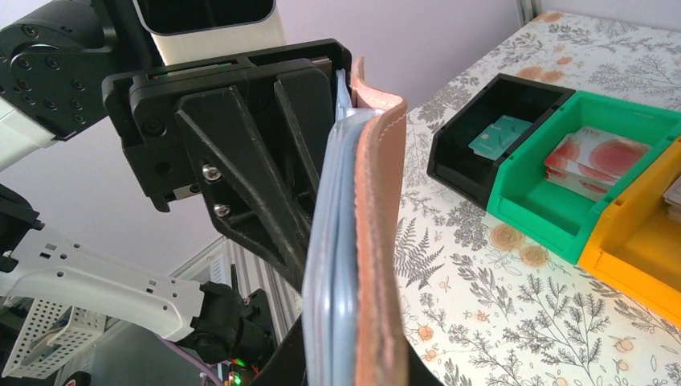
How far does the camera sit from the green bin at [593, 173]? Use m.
0.39 metres
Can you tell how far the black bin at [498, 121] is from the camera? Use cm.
54 centimetres
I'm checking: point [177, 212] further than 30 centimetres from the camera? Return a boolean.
True
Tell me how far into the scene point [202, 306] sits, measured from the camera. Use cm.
44 centimetres
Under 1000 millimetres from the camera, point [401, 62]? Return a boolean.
True
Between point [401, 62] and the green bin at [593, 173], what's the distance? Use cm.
41 centimetres
